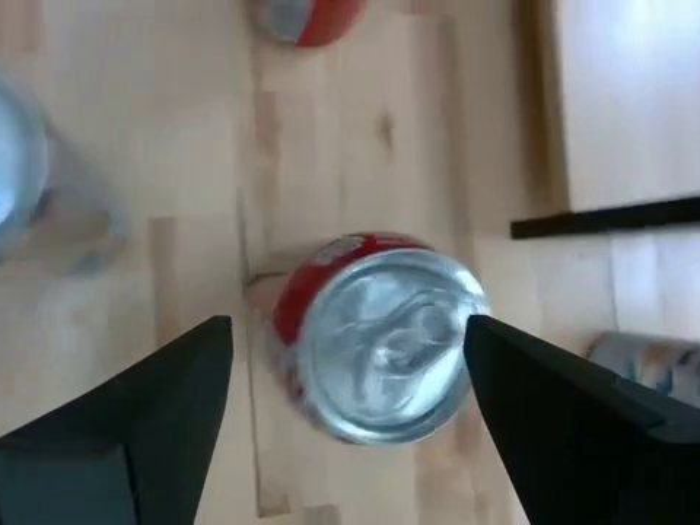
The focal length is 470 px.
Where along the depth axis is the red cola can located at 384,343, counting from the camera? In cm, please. Its depth is about 12.9 centimeters.
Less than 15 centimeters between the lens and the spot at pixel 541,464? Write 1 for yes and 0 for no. 1
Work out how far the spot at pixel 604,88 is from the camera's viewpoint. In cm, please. Looks like 25.4 centimeters.
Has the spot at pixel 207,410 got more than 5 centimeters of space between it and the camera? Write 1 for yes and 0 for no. 1
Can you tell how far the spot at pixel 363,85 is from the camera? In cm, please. Somewhere near 26.1 centimeters.
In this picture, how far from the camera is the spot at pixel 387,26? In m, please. 0.267 meters or so.
